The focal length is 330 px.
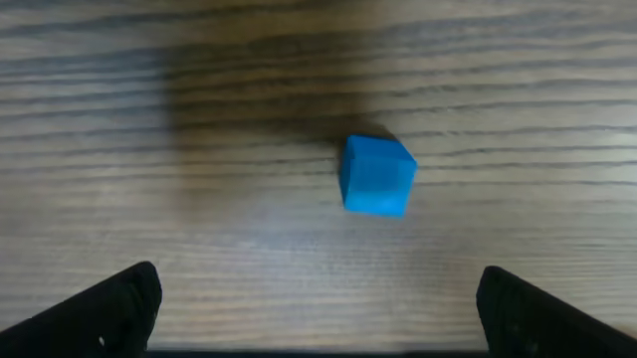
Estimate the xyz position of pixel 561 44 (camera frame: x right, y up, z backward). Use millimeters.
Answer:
(102, 58, -135)

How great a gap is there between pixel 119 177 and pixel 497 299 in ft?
0.53

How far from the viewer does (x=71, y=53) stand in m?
0.13

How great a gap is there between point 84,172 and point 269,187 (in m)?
0.09

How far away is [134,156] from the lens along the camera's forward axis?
0.490 ft

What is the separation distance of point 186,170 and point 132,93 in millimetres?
39

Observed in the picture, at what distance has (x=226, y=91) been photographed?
0.14 m

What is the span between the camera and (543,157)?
0.514 ft

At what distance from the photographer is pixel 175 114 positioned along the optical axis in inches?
5.58

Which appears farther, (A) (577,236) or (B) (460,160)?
(A) (577,236)

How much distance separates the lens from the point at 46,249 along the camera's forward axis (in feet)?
0.56

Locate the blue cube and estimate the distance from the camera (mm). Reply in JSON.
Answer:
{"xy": [376, 176], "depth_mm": 129}

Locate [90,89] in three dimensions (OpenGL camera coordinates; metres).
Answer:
(-0.095, 0.039, -0.136)

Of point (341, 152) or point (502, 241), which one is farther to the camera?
point (502, 241)

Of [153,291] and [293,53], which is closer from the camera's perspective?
[153,291]

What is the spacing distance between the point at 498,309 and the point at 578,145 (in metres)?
0.11

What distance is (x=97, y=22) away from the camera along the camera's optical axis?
126mm

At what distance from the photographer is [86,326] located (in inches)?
2.74
